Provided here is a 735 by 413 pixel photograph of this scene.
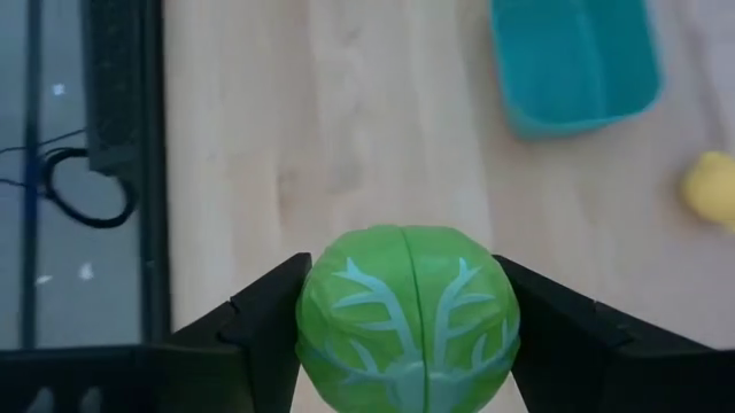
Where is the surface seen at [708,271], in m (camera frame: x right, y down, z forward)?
(0.268, 0.049, 0.292)

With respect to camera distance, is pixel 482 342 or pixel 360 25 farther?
pixel 360 25

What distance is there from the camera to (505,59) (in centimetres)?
33.6

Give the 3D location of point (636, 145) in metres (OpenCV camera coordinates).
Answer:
(0.226, -0.055, 0.313)

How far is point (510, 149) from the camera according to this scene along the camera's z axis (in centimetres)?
32.7

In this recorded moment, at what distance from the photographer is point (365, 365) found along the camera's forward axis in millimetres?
71

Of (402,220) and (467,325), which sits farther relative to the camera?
(402,220)

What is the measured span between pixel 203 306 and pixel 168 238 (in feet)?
0.25

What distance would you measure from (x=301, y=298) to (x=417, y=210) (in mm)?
255

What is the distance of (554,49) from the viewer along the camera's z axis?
1.090ft

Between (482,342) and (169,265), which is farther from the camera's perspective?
(169,265)

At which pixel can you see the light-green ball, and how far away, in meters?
(409, 316), 0.071 meters

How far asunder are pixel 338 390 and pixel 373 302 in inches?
0.78

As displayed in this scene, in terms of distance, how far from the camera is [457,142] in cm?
33.4

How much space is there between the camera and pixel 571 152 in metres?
0.32

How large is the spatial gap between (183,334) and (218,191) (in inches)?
12.68

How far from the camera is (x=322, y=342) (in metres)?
0.07

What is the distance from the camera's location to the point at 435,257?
0.257ft
